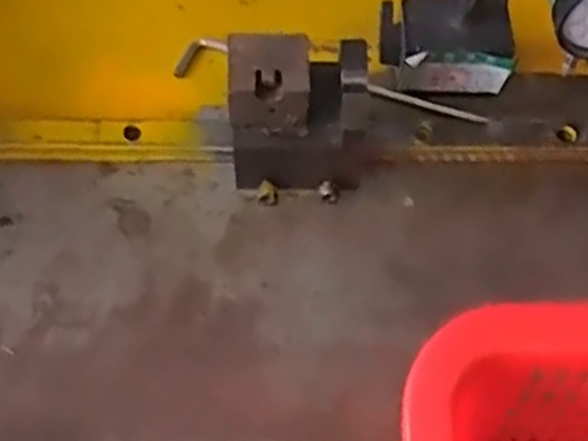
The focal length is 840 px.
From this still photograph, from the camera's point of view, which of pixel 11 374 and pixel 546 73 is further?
pixel 546 73

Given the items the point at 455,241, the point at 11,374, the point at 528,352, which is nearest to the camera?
the point at 528,352

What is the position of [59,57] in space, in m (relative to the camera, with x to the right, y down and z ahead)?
(-0.102, -0.072, 0.370)

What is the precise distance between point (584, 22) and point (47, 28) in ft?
0.75

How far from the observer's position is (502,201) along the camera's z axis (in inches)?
13.82

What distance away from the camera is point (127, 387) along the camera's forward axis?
1.045ft

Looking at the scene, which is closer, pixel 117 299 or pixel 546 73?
pixel 117 299

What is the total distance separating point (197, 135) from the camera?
1.129ft

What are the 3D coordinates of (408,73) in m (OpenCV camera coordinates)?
(0.048, -0.062, 0.350)

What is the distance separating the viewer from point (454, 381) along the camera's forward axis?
0.795 ft

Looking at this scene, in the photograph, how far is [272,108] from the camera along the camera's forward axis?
31.0 cm

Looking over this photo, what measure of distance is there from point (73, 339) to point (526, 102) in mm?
214

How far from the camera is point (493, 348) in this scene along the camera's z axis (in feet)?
0.81

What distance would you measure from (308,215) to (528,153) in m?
0.10

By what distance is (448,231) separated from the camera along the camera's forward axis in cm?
34.7

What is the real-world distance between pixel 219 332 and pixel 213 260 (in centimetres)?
2.9

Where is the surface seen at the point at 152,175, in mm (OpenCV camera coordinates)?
(-58, -19, 347)

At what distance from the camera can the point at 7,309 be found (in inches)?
12.72

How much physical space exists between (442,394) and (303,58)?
13.3 centimetres

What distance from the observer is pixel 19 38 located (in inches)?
14.46

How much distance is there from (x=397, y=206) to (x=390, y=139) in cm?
2.8

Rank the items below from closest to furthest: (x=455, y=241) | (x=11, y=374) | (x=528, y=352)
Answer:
1. (x=528, y=352)
2. (x=11, y=374)
3. (x=455, y=241)
